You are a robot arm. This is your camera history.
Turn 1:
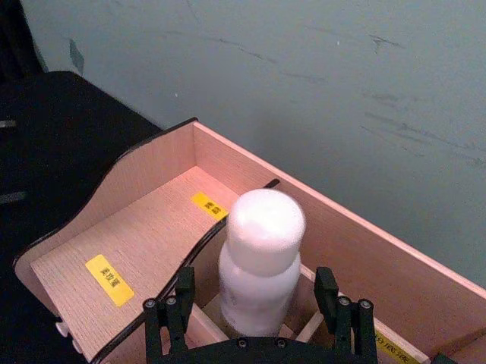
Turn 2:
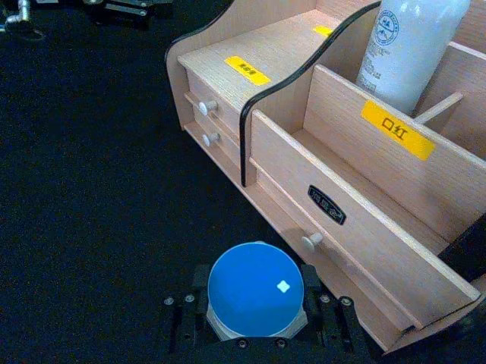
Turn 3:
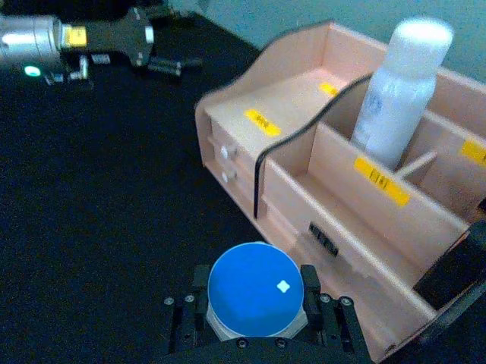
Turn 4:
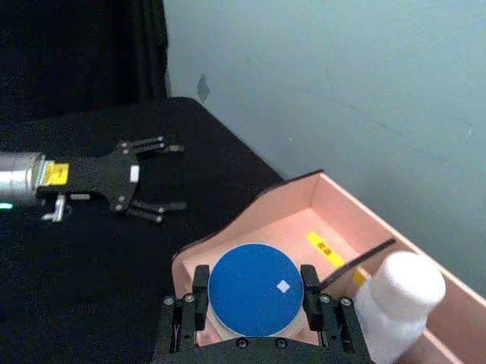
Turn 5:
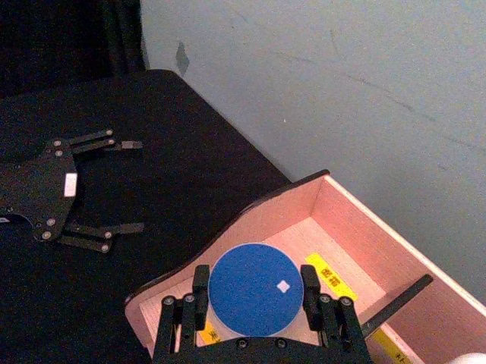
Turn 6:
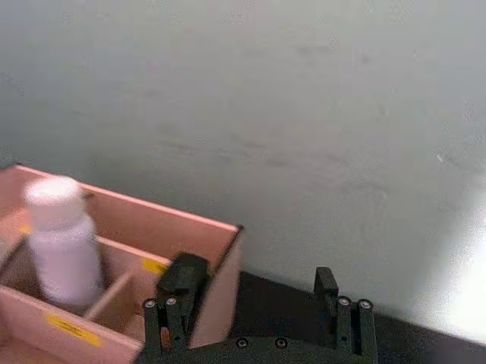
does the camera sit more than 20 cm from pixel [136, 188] yep
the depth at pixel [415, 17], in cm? 24.7 cm
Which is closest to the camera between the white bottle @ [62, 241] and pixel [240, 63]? the white bottle @ [62, 241]
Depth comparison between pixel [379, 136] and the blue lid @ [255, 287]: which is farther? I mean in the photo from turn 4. pixel [379, 136]
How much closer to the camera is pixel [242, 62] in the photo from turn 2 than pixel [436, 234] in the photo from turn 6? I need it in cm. 6.5 cm
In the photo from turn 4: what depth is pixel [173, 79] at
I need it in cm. 92.2 cm
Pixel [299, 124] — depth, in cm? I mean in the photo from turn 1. 32.3 cm
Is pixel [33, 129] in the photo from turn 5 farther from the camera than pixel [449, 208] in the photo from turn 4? yep
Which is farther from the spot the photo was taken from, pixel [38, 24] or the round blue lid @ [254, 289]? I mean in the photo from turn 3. pixel [38, 24]
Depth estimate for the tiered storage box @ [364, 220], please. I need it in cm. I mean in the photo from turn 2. 16.1 cm
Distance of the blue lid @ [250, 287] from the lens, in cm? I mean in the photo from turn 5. 15.0 cm
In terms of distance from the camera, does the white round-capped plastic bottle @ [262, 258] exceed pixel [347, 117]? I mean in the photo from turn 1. nope
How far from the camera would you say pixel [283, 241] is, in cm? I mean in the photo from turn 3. 29.7 cm
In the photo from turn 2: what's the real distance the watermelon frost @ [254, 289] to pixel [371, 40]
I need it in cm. 16.8 cm
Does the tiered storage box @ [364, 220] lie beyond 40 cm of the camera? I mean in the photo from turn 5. nope
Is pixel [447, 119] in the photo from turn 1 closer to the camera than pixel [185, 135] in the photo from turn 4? yep
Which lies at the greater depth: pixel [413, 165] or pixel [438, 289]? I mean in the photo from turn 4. pixel [413, 165]
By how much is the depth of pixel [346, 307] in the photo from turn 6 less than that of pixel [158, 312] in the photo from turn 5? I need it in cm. 8.4 cm
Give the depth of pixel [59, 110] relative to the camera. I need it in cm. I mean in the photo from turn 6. 40.4 cm
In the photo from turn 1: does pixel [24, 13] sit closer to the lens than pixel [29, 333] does nope
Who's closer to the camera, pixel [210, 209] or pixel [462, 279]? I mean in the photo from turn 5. pixel [462, 279]
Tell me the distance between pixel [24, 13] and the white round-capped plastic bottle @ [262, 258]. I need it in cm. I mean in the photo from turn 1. 91.7 cm
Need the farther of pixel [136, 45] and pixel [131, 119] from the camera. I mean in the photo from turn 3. pixel [131, 119]
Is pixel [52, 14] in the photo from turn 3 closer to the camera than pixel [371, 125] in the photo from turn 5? nope
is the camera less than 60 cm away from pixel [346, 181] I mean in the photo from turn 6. yep
